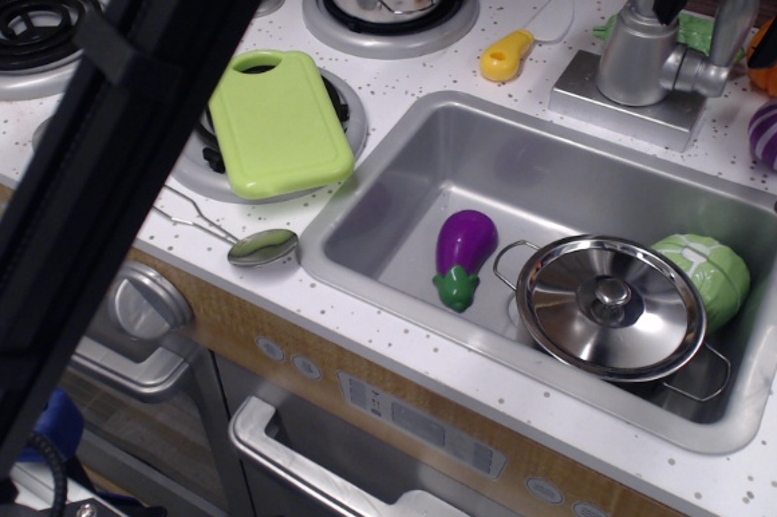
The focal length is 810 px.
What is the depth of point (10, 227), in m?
0.178
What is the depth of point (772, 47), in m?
0.424
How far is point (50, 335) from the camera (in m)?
0.181
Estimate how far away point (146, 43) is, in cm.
16.2
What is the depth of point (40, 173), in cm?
17.5
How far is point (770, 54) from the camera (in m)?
0.427
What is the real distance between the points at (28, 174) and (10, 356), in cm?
4.0
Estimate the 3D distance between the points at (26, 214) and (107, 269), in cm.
2.1
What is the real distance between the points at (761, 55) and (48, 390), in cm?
38.4
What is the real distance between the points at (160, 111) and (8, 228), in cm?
4.4
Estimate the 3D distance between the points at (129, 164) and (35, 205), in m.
0.023
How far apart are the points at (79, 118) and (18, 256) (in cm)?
3.3
